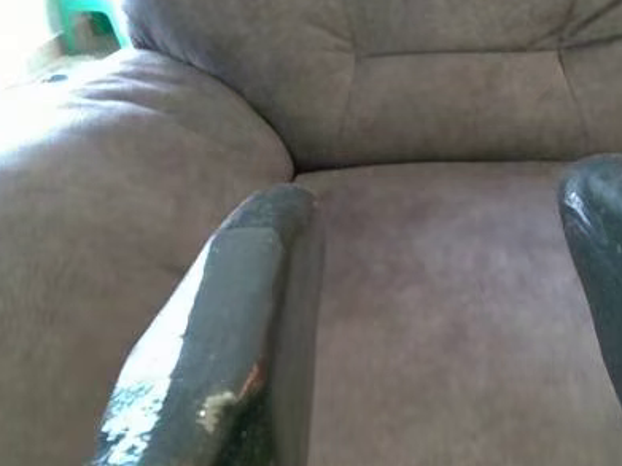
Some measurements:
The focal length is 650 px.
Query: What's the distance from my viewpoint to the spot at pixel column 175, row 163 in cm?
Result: ~60.1 centimeters
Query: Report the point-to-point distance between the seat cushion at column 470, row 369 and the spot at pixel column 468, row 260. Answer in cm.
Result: ~12.1 centimeters
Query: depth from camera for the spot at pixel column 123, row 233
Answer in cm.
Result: ~50.2 centimeters
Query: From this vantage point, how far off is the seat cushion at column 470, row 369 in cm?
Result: ~42.8 centimeters
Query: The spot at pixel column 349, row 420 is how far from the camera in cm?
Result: ~41.9 centimeters
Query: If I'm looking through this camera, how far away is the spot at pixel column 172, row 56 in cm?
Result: ~77.0 centimeters
